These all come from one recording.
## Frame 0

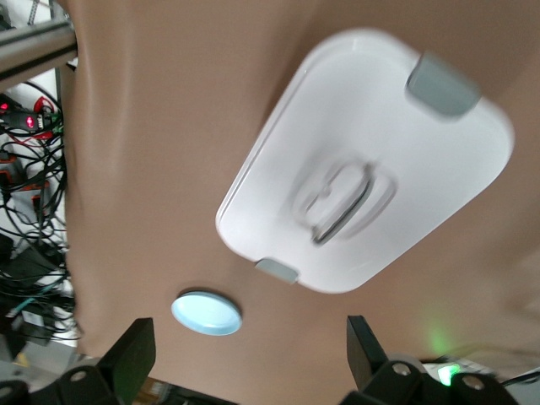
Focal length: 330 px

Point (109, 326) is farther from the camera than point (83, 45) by 55.9 centimetres.
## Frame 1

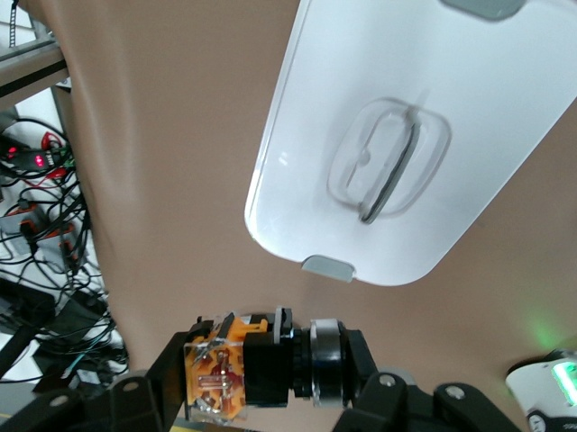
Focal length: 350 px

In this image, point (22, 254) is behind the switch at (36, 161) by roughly 12.6 centimetres.
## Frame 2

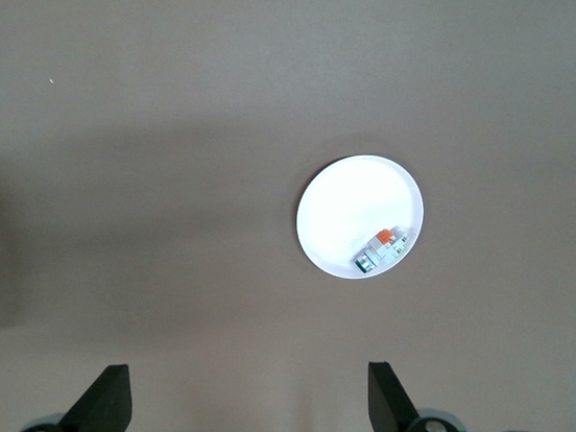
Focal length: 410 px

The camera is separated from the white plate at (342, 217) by 59.0 centimetres.
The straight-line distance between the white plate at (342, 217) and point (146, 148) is 28.9 centimetres.
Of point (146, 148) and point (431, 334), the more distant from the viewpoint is point (431, 334).
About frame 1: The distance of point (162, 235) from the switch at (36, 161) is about 23.1 centimetres.
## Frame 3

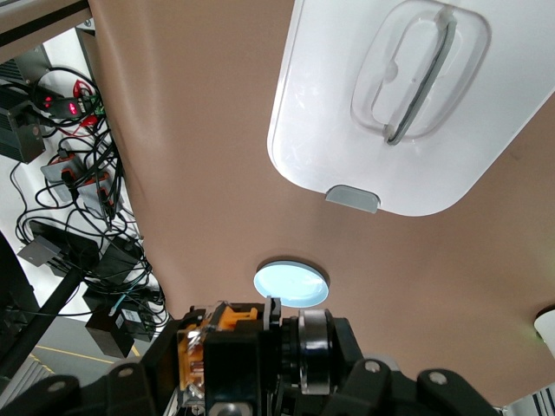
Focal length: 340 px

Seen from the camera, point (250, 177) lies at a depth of 62.1 centimetres.
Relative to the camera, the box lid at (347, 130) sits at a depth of 35.1 centimetres.
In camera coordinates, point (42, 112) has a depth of 60.1 centimetres.
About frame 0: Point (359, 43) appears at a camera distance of 28.2 centimetres.
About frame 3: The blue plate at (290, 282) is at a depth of 82.2 centimetres.
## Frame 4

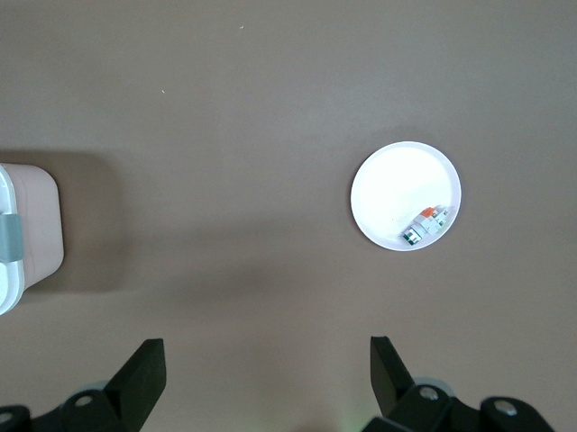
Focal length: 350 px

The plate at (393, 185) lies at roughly 59.5 centimetres from the camera.
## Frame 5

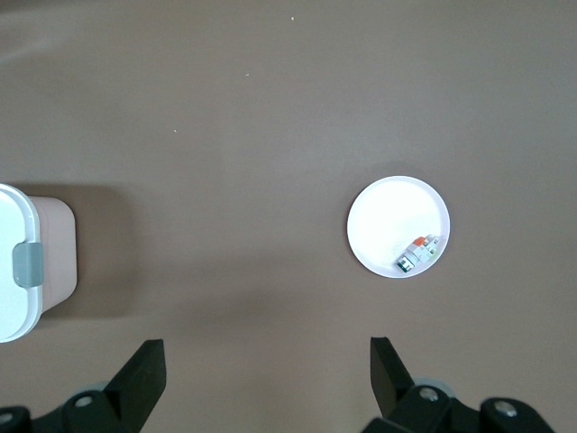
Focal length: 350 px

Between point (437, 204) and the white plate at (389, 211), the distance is 8.8 centimetres.
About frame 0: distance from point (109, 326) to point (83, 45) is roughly 86.2 centimetres
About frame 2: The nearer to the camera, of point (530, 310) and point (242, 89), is point (242, 89).
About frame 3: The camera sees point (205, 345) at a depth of 12.3 centimetres.
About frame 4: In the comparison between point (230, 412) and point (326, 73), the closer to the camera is point (326, 73).
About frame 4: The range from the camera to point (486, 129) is 58.1 centimetres.
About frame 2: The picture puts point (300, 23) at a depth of 51.2 centimetres.
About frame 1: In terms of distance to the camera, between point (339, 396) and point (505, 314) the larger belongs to point (505, 314).
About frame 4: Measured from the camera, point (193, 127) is 59.0 centimetres away.
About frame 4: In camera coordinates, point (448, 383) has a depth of 65.2 centimetres.
